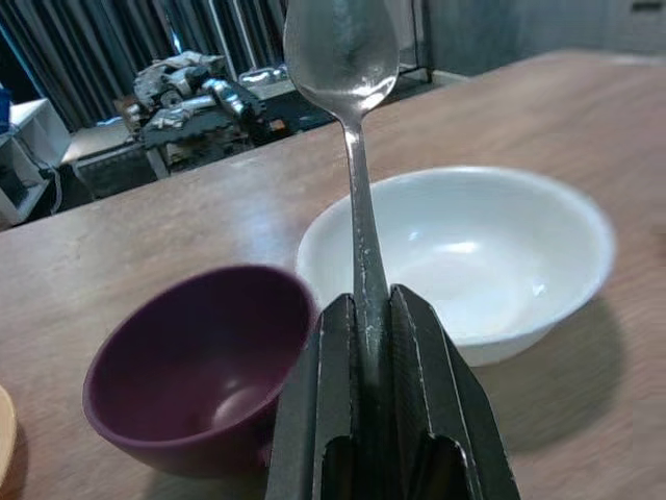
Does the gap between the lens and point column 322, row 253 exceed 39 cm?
No
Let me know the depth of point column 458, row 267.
25.2 cm
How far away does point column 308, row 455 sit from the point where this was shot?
6.3 cm
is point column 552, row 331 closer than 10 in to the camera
Yes
